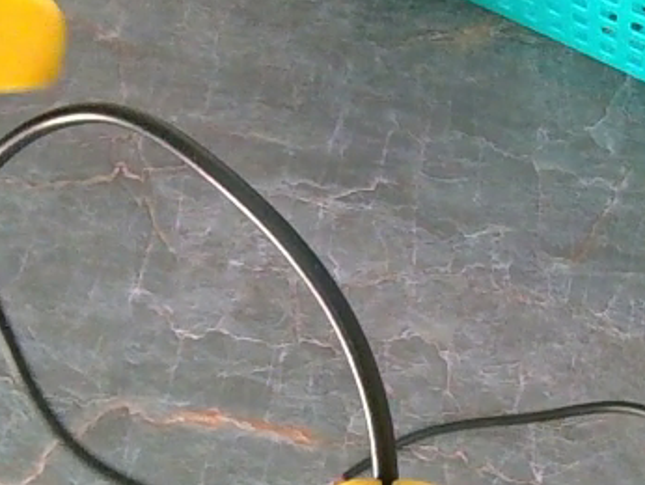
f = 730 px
please estimate depth for the spot at pixel 209,120
I need it in meters. No need to be exact. -> 0.30
Need depth of the spot at pixel 164,221 from the camera. I need it in meters. No need to be exact. -> 0.29
Which has the larger distance to the camera, the spot at pixel 10,114 or the spot at pixel 125,379? -> spot at pixel 10,114
distance from camera to the spot at pixel 209,206, in meters? No need to be exact. -> 0.29
Is the spot at pixel 439,185 more distant from the camera than 0.5 meters? -> nope
what is distance of the spot at pixel 360,69 to the camera
I need it in meters. No need to be exact. -> 0.29
